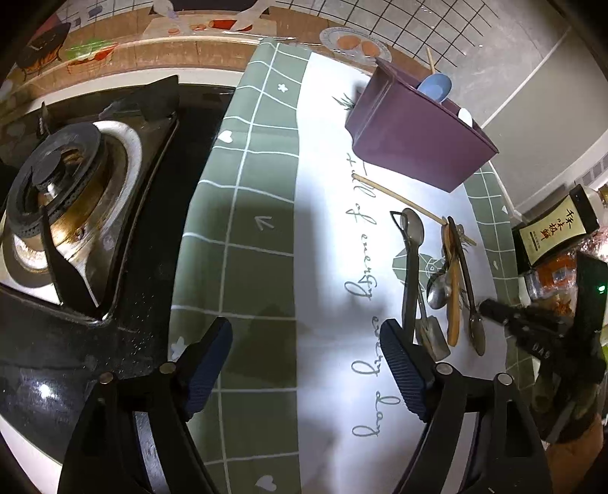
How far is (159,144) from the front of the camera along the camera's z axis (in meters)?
0.154

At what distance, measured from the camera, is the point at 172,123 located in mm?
167

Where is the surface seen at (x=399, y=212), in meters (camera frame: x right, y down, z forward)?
(0.100, -0.047, 0.230)

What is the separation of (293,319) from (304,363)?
3.0 centimetres

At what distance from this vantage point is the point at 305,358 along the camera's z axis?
14.1cm

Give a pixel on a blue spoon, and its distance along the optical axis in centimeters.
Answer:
(435, 88), 18.6 centimeters

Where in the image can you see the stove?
(72, 190)

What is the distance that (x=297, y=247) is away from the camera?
0.173 m

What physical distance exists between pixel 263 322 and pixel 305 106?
0.250 meters

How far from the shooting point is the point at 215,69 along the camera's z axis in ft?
0.801

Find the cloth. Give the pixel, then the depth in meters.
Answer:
(243, 212), 0.163 meters

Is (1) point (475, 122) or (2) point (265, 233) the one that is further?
(1) point (475, 122)

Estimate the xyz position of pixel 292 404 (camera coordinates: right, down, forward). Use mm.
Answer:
(-8, 93, 126)

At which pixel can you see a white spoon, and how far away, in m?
(465, 116), 0.226 m

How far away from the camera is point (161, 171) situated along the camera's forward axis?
154 mm

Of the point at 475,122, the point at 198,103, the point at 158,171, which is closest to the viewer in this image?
the point at 158,171

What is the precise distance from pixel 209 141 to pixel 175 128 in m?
0.040

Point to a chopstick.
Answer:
(430, 60)

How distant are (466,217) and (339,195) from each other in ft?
0.736

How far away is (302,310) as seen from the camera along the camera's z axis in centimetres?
15.4

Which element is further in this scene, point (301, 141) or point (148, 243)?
point (301, 141)

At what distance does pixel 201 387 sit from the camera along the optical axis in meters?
0.071

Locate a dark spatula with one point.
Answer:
(431, 334)
